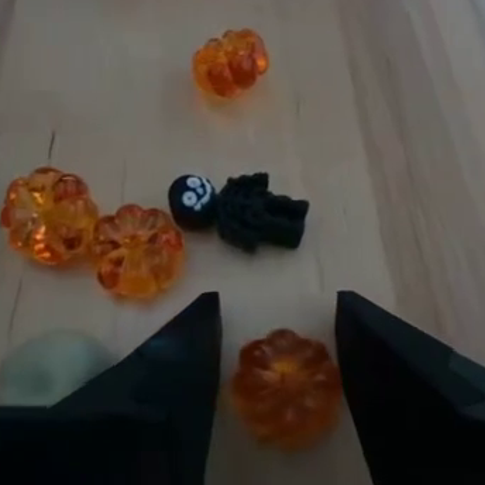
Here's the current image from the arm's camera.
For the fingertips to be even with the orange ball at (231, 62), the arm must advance 4.6 cm.
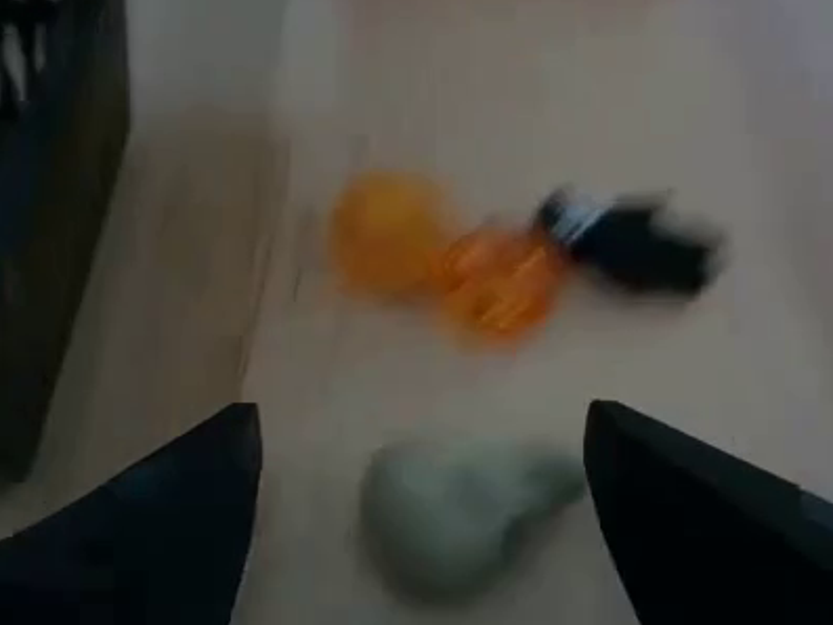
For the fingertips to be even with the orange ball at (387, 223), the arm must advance 3.1 cm.
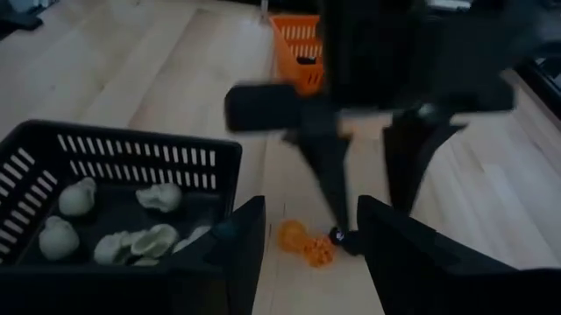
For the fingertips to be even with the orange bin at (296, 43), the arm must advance 32.3 cm.
